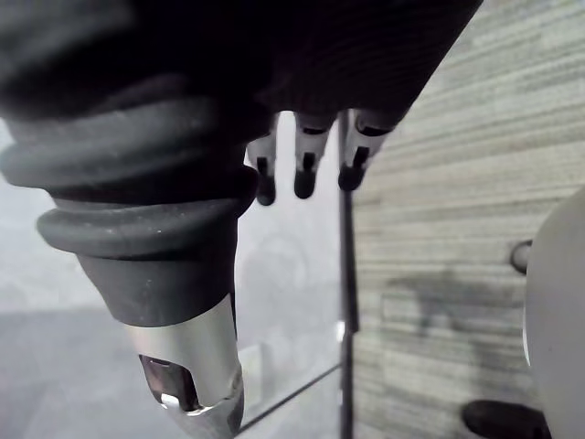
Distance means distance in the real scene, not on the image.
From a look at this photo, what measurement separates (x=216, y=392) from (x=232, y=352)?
0.035ft

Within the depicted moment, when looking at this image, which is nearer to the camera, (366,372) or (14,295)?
(14,295)

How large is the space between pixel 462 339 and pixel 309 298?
301 mm

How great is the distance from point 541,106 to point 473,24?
22.0 centimetres

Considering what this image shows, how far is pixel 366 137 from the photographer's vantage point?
0.117m

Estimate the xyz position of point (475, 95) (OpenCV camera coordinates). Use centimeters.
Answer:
(37.7, -26.4, 54.0)

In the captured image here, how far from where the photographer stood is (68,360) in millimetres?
244

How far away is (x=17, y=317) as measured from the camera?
218mm

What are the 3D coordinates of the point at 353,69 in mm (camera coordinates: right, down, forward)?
(15, -35, 61)

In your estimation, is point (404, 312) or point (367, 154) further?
point (404, 312)

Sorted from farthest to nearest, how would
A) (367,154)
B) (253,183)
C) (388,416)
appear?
(388,416), (367,154), (253,183)

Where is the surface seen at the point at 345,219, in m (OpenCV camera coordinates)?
(0.149, -0.024, 0.675)

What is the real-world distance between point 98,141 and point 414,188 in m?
0.644

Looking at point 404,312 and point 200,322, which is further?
point 404,312

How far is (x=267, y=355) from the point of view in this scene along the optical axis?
0.439 m

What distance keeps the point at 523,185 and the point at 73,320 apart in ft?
2.221

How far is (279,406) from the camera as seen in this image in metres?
0.455

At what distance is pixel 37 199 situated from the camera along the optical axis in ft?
0.759

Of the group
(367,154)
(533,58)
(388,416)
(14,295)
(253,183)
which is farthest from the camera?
(388,416)

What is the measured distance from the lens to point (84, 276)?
0.256 m

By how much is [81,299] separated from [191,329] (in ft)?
0.831

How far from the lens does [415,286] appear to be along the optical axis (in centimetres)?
58.6

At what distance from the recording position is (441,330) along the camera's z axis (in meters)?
0.550
